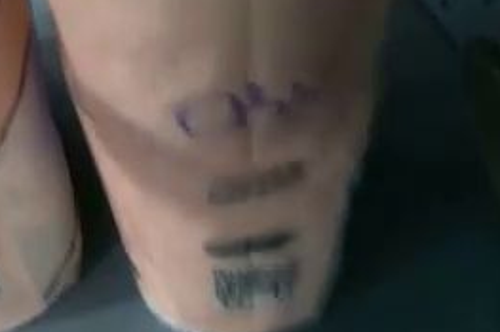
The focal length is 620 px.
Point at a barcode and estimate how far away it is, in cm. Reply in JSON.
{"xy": [250, 287], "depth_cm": 19.3}
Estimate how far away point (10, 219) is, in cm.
19.0
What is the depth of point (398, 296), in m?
0.243
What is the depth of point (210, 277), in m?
0.187
